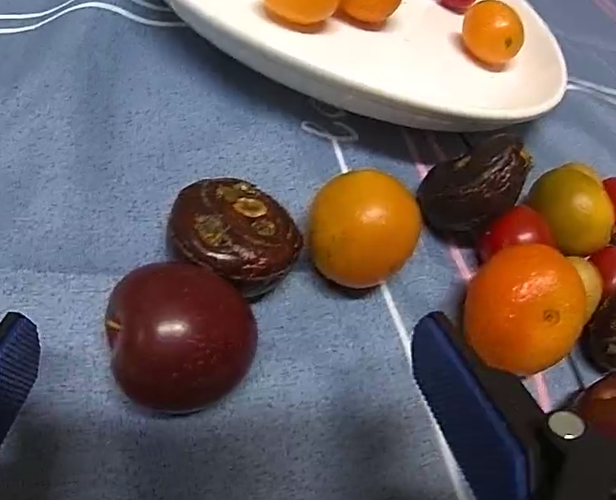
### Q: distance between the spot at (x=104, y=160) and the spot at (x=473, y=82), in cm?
19.7 centimetres.

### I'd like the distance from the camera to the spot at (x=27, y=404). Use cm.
11.7 centimetres.

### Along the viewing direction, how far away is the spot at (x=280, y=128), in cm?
19.8 centimetres.

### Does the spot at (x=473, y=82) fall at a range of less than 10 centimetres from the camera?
No.

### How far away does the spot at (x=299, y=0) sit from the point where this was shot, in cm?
22.2 centimetres.

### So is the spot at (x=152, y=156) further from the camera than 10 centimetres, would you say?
Yes.

